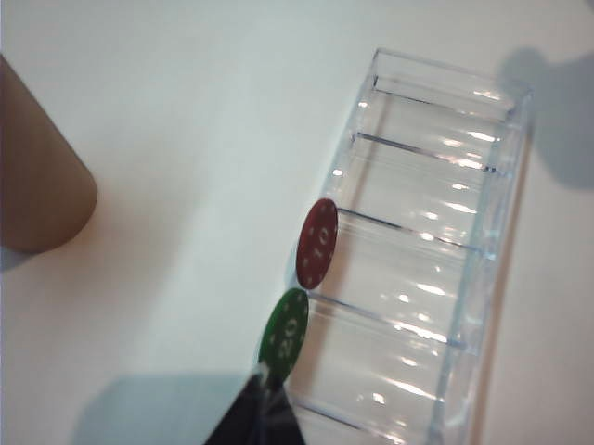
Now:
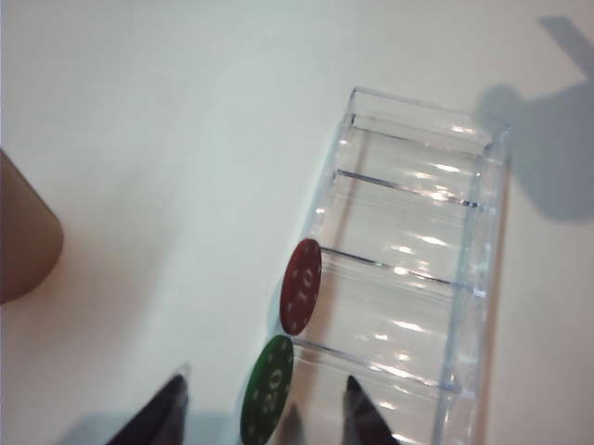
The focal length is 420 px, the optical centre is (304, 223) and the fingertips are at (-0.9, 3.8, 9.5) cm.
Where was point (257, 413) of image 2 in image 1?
[273, 357]
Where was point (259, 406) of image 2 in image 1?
[275, 350]
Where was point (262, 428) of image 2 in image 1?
[277, 370]
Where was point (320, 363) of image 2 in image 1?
[334, 317]
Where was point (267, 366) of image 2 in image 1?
[283, 315]
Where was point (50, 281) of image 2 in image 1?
[85, 233]
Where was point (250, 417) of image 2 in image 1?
[266, 359]
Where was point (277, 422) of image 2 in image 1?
[292, 366]
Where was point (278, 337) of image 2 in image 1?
[294, 290]
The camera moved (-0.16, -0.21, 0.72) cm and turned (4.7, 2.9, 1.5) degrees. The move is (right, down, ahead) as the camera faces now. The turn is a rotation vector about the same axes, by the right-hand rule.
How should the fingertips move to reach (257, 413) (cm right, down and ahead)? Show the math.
Match in image 1: (273, 357)
Lens distortion: small
Corrected for the turn = (273, 357) rotated by (-4.7, -2.9, -1.5) degrees = (254, 398)
Shift in y = 398 − 413 = -15 px
Pixels from centre = 398 − 223 = 175 px
Depth = (focal length × move down − pixels from centre × move ahead) / shift = (420 × (-0.21) − 175 × 0.72) / (-15) = (-88.2 − 126) / (-15) = -214.2 / (-15) = 14.3 cm
Right of the camera = (x − centre x) × depth / focal length = (257 − 304) × 14.3 / 420 = -1.6 cm
Down from the camera = (y − centre y) × depth / focal length = (413 − 223) × 14.3 / 420 = 6.5 cm
Offset = (right, down, depth) − fingertips = (-1.6, 6.5, 14.3) − (-0.9, 3.8, 9.5) = (-0.7, 2.7, 4.8) cm
Would the fingertips close on that exact spot? no
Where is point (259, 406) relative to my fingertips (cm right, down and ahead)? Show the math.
Match in image 1: (275, 350)
Lens distortion: small
Corrected for the turn = (275, 350) rotated by (-4.7, -2.9, -1.5) degrees = (256, 390)
Shift in y = 390 − 406 = -16 px
Pixels from centre = 390 − 223 = 167 px
Depth = (focal length × move down − pixels from centre × move ahead) / shift = (420 × (-0.21) − 167 × 0.72) / (-16) = (-88.2 − 120.24) / (-16) = -208.44 / (-16) = 13.0 cm
Right of the camera = (x − centre x) × depth / focal length = (259 − 304) × 13.0 / 420 = -1.4 cm
Down from the camera = (y − centre y) × depth / focal length = (406 − 223) × 13.0 / 420 = 5.7 cm
Offset = (right, down, depth) − fingertips = (-1.4, 5.7, 13.0) − (-0.9, 3.8, 9.5) = (-0.5, 1.9, 3.5) cm
Would the fingertips close on that exact spot? no
